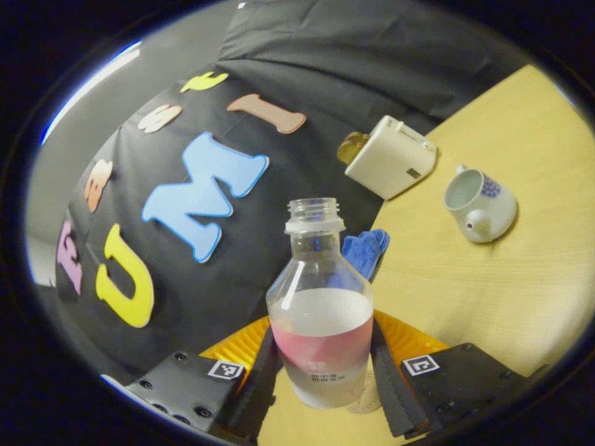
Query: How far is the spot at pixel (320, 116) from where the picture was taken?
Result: 24.4 inches
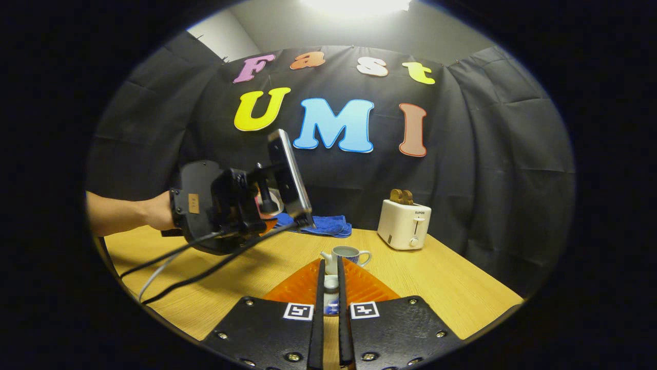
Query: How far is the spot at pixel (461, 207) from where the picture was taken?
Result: 22.7 inches
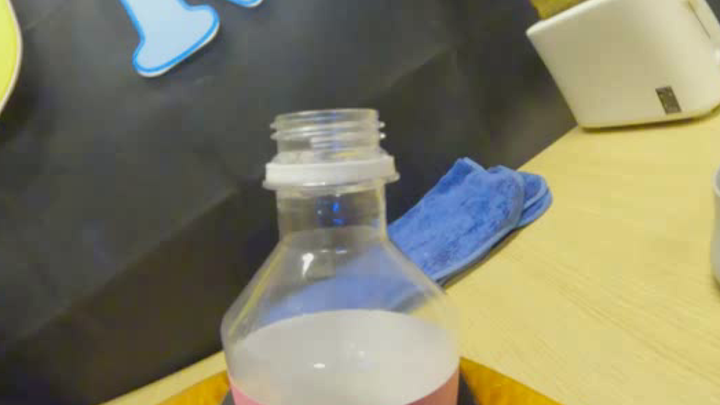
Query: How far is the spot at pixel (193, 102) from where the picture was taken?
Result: 18.9 inches
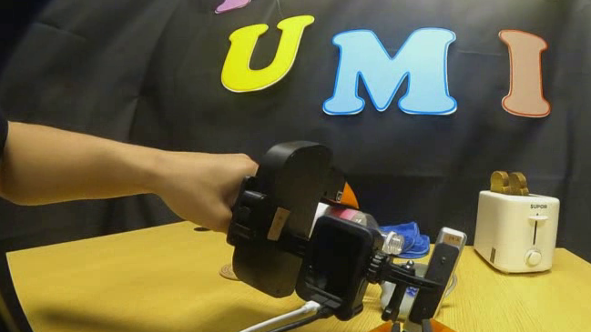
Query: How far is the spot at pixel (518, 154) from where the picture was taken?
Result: 22.6 inches
